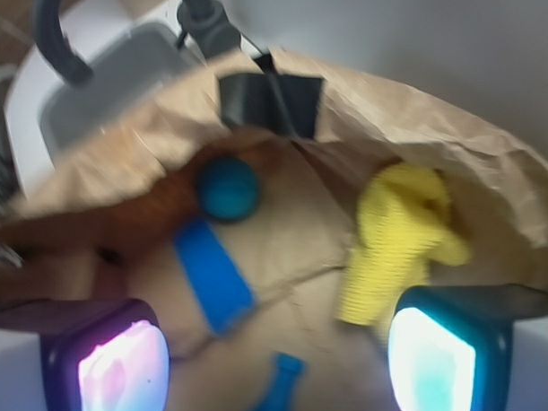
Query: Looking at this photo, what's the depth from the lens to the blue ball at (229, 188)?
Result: approx. 0.176 m
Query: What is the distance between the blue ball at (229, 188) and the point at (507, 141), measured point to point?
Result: approx. 0.132 m
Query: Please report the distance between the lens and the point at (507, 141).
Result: approx. 0.087 m
